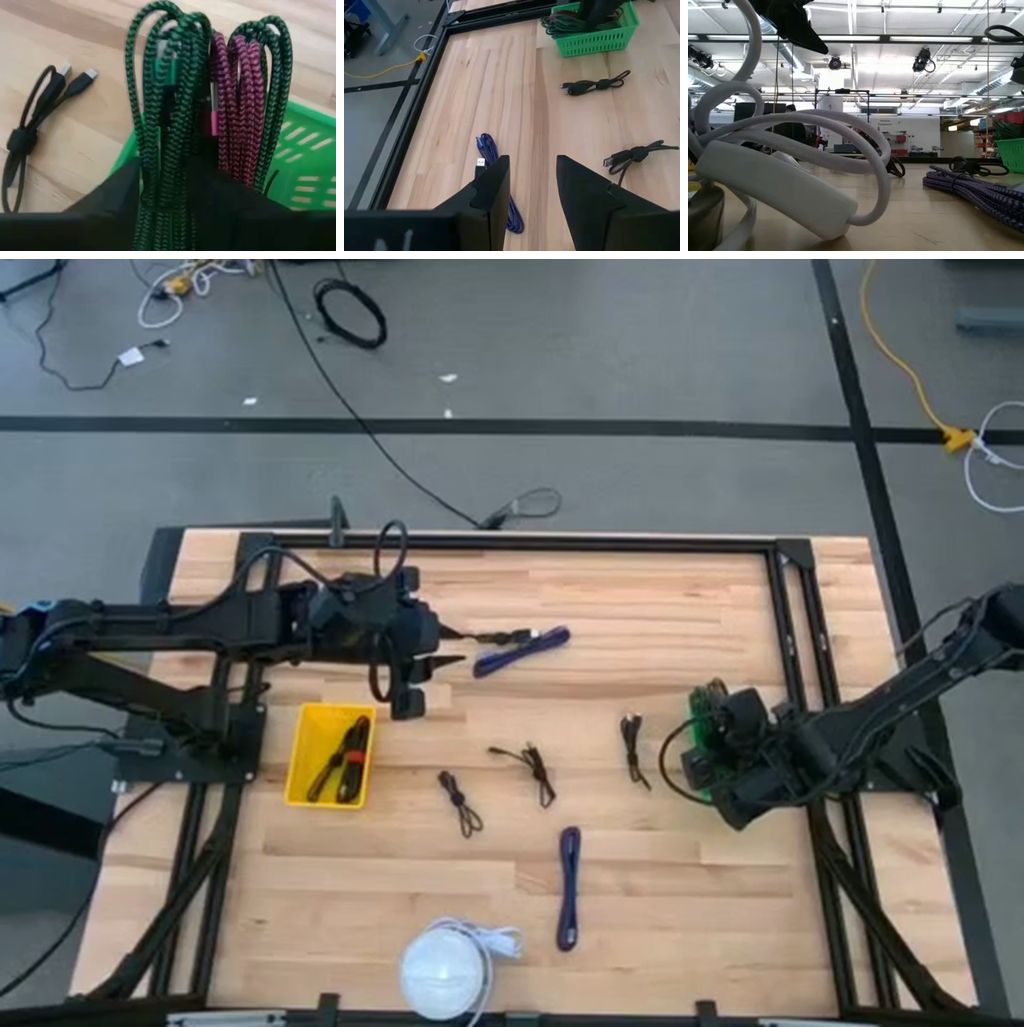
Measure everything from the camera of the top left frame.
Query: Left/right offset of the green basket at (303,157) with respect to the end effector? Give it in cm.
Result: 8.6 centimeters right.
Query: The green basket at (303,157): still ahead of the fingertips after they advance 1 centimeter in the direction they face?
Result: Yes.
